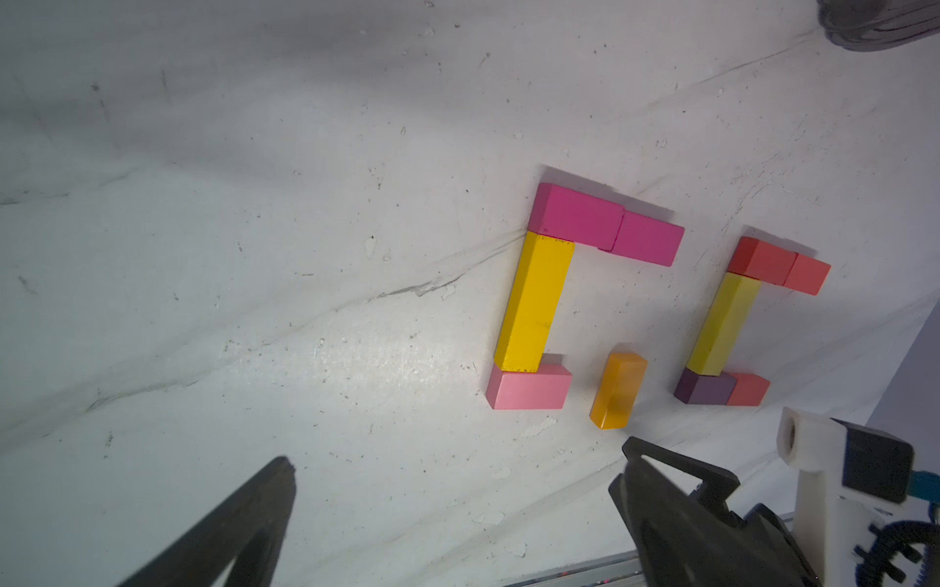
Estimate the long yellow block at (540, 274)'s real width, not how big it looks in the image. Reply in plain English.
The span of the long yellow block at (540, 274) from edge to edge is 32 mm.
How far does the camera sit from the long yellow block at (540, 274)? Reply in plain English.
Measured from the camera, the long yellow block at (540, 274) is 210 mm away.
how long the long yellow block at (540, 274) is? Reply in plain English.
The real-world length of the long yellow block at (540, 274) comes to approximately 87 mm.
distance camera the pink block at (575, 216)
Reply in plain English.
The pink block at (575, 216) sits 203 mm from the camera.
